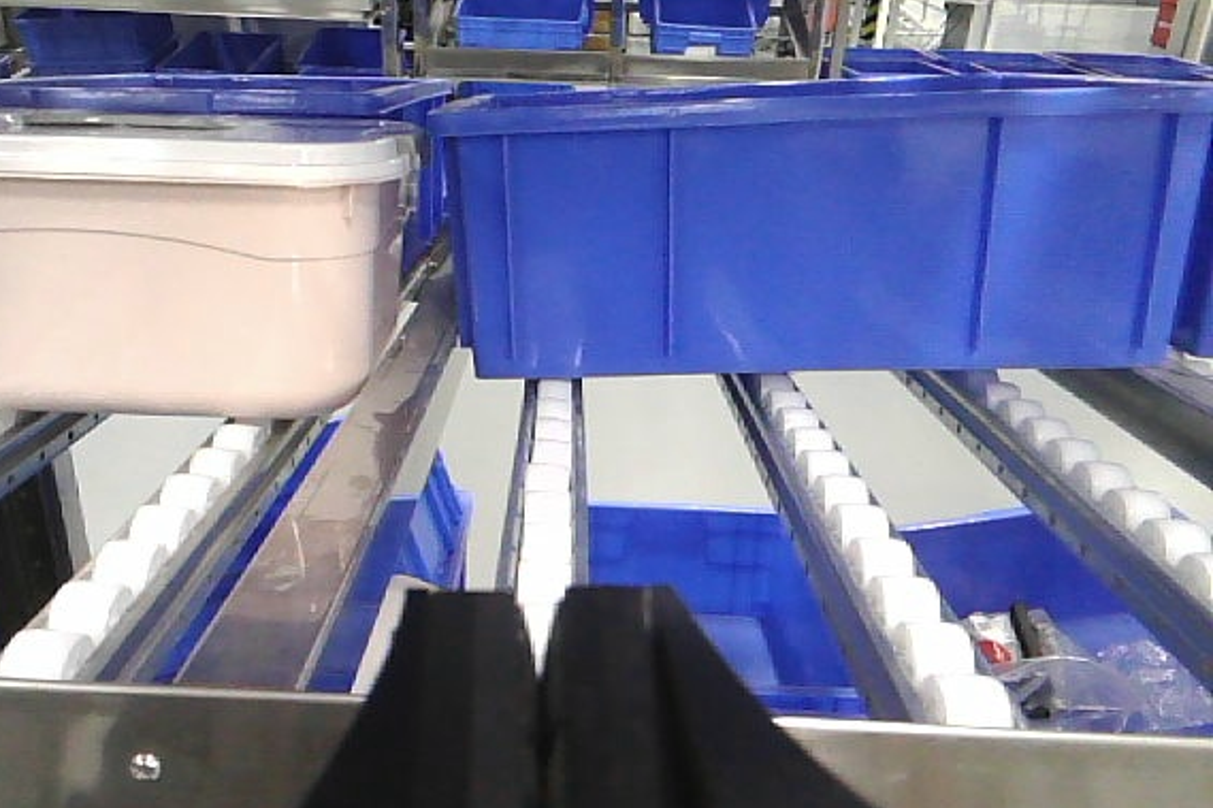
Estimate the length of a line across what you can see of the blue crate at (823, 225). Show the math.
Physical size ≈ 43.5 cm
Opposite edges: (455, 232), (1194, 218)
Apparent size = √((1194 - 455)² + (232 - 218)²) = 739 px
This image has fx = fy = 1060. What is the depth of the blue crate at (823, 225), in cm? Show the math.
Depth = focal length · physical size / apparent size = 1060 · 43.5 / 739 = 62.4 cm
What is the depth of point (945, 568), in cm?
134.3
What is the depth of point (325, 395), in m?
0.57
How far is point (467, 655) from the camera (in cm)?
9.9
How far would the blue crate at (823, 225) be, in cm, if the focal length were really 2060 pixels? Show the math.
Depth = focal length · physical size / apparent size = 2060 · 43.5 / 739 = 121.3 cm
